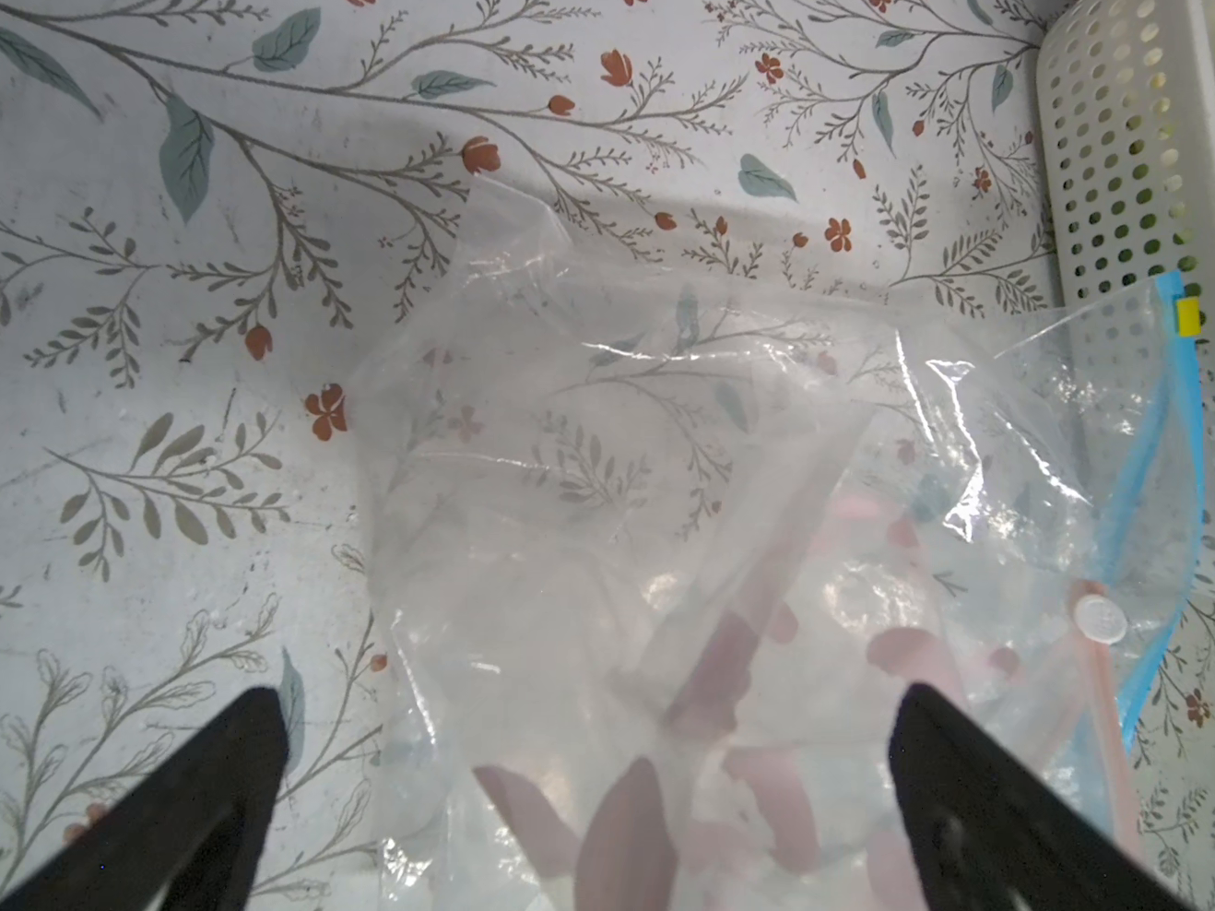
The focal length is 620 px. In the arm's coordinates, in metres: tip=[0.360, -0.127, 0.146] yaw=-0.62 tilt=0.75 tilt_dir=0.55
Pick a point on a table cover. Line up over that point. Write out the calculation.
Table cover: pixel (86, 243)
Spot straight below the gripper: (457, 601)
Gap right in the picture ≈ -0.119 m
Gap up in the picture ≈ 0.104 m
Picture right, in the arm's axes = (cos(yaw), sin(yaw)) = (cos(-0.62), sin(-0.62)) = (0.814, -0.581)
Picture up, in the arm's axes = (-sin(yaw), cos(yaw)) = (0.581, 0.814)
Move = gap right * picture right + gap up * picture up = -0.119 * (0.814, -0.581) + 0.104 * (0.581, 0.814) = (-0.036, 0.154) m
Target = tip + move = (0.360, -0.127) + (-0.036, 0.154) = (0.324, 0.027) m
Length of the move = sqrt((-0.036)^2 + 0.154^2) = 0.158 m
Already lined up (within 0.02 m)? 0.158 >= 0.02, so no
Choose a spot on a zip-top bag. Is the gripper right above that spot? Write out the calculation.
Zip-top bag: pixel (657, 486)
Spot straight below the gripper: (457, 601)
Gap right in the picture ≈ 0.076 m
Gap up in the picture ≈ 0.037 m
Picture right, in the arm's axes = (cos(yaw), sin(yaw)) = (cos(-0.62), sin(-0.62)) = (0.814, -0.581)
Picture up, in the arm's axes = (-sin(yaw), cos(yaw)) = (0.581, 0.814)
Move = gap right * picture right + gap up * picture up = 0.076 * (0.814, -0.581) + 0.037 * (0.581, 0.814) = (0.083, -0.014) m
Target = tip + move = (0.360, -0.127) + (0.083, -0.014) = (0.443, -0.141) m
Length of the move = sqrt(0.083^2 + (-0.014)^2) = 0.084 m
Lined up (within 0.02 m)? 0.084 >= 0.02, so no
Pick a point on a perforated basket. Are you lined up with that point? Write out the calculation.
Perforated basket: pixel (1118, 151)
Spot straight below the gripper: (457, 601)
Gap right in the picture ≈ 0.303 m
Gap up in the picture ≈ 0.188 m
Picture right, in the arm's axes = (cos(yaw), sin(yaw)) = (cos(-0.62), sin(-0.62)) = (0.814, -0.581)
Picture up, in the arm's axes = (-sin(yaw), cos(yaw)) = (0.581, 0.814)
Move = gap right * picture right + gap up * picture up = 0.303 * (0.814, -0.581) + 0.188 * (0.581, 0.814) = (0.356, -0.023) m
Target = tip + move = (0.360, -0.127) + (0.356, -0.023) = (0.716, -0.150) m
Length of the move = sqrt(0.356^2 + (-0.023)^2) = 0.357 m
Lined up (within 0.02 m)? 0.357 >= 0.02, so no
